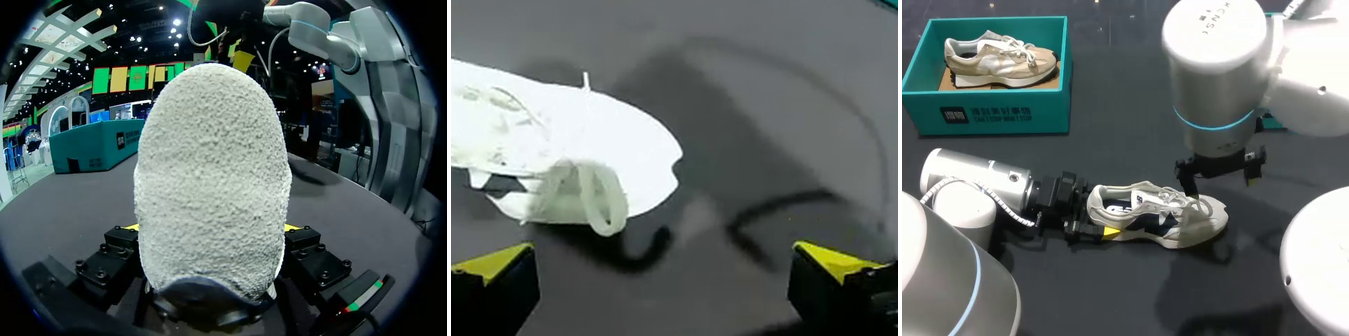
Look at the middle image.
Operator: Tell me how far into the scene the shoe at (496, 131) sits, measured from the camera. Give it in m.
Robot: 0.19 m.
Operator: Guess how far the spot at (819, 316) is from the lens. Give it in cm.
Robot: 10 cm.
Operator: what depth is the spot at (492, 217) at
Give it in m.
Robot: 0.27 m.
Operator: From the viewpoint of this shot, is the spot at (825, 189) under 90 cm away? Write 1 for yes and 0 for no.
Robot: 1
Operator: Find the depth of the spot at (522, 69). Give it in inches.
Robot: 11 in.
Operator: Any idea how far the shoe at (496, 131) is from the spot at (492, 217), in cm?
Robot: 11 cm.
